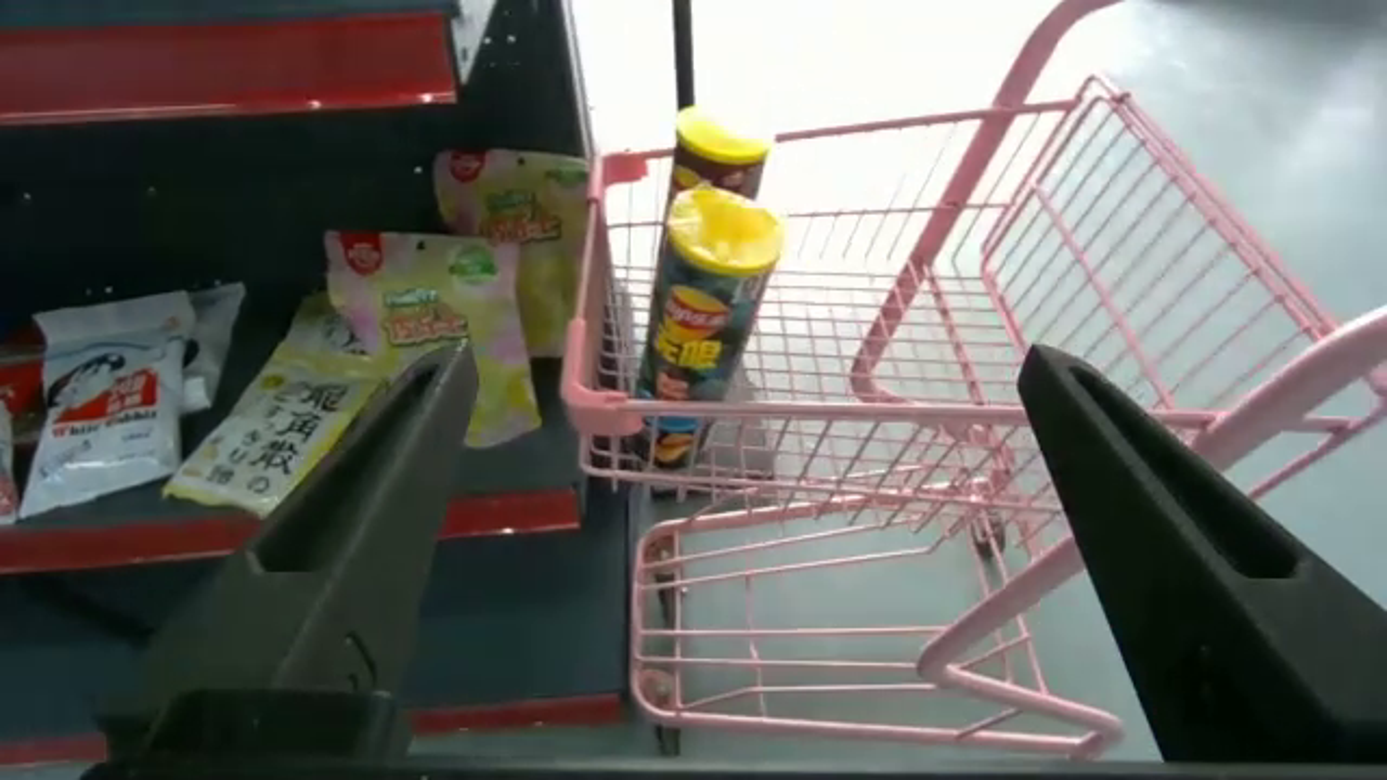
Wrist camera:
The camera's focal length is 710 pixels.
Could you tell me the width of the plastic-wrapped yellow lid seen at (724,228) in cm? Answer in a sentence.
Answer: I'd put it at 6.6 centimeters.
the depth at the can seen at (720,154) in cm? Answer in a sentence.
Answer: Its depth is about 48.2 centimeters.
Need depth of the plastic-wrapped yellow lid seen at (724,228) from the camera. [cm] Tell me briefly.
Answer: Looks like 40.8 centimeters.
